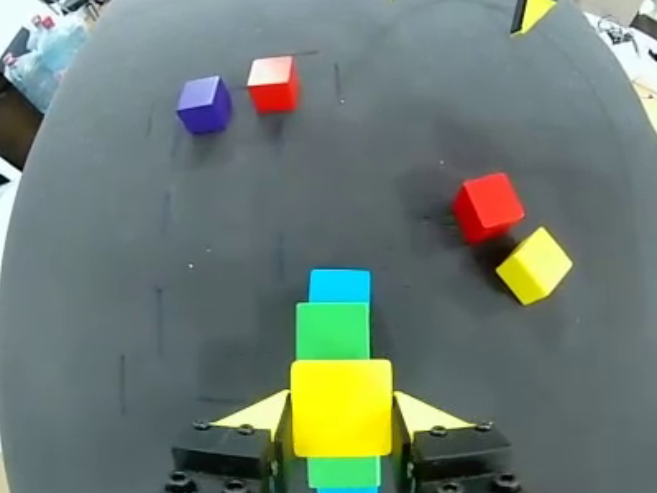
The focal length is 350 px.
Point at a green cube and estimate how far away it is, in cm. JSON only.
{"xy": [330, 327], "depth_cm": 14.1}
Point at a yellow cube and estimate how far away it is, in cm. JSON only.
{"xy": [342, 396], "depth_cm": 10.3}
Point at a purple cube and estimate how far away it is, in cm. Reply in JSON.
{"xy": [206, 105], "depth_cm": 21.2}
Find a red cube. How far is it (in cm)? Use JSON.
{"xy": [271, 78], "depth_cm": 21.4}
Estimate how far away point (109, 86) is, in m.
0.268
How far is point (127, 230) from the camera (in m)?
0.221
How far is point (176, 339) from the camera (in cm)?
20.0
